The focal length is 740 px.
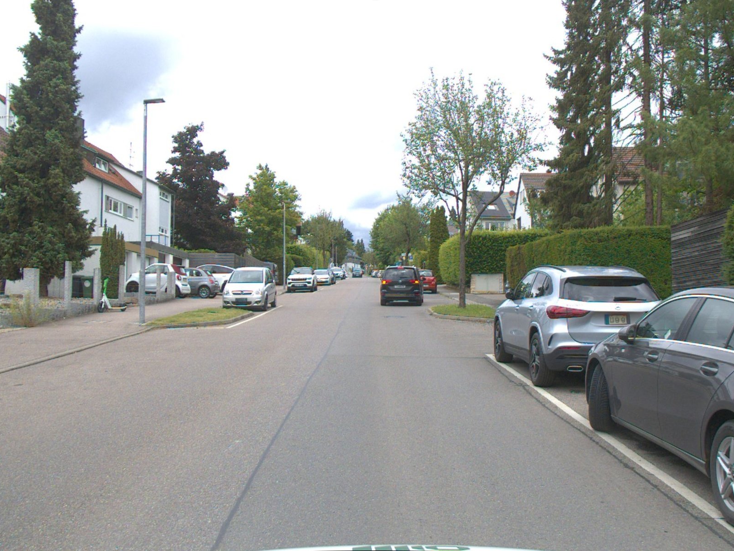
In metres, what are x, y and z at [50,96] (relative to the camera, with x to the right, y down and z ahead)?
(-10.51, -5.68, 24.68)

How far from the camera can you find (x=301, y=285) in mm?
49449

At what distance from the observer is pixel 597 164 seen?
86.9ft

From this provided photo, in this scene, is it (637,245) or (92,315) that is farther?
(92,315)

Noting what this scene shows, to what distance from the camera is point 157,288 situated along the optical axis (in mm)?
34725

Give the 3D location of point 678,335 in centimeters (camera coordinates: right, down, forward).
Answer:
(248, 45, 588)

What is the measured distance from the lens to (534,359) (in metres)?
10.4

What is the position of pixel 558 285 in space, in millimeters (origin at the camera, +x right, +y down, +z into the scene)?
(2504, 124, 9668)

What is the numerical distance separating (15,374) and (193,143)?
5738cm

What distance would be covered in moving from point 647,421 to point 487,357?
702 cm

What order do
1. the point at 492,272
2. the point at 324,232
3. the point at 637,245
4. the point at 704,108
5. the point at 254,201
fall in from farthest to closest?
the point at 324,232, the point at 254,201, the point at 492,272, the point at 704,108, the point at 637,245

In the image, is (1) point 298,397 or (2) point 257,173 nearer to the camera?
(1) point 298,397

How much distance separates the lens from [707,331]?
5.42m

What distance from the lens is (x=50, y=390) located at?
999cm

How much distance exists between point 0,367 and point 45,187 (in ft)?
47.4

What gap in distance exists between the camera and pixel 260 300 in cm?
2777

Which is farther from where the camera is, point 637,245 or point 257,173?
point 257,173

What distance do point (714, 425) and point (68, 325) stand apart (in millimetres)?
18223

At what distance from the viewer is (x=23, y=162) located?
24.7m

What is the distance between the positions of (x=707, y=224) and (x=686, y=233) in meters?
0.89

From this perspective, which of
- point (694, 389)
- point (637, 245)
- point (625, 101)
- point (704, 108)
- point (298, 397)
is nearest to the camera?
point (694, 389)

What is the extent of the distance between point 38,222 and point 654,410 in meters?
23.0

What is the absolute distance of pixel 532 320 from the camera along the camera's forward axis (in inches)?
387
